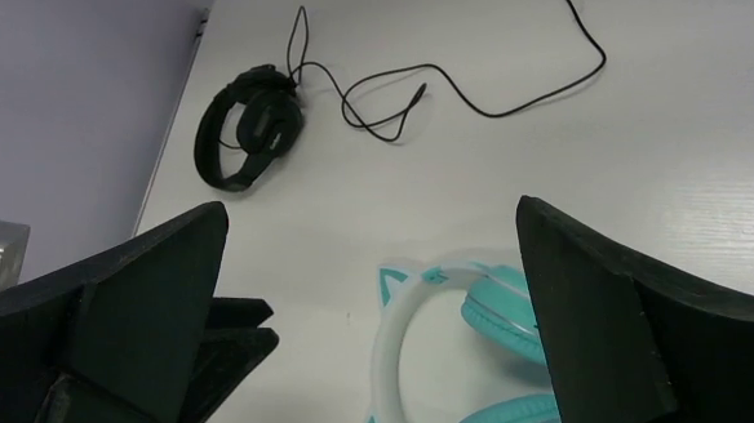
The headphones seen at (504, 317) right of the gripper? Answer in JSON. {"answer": true}
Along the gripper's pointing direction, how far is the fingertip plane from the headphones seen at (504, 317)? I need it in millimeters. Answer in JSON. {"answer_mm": 56}
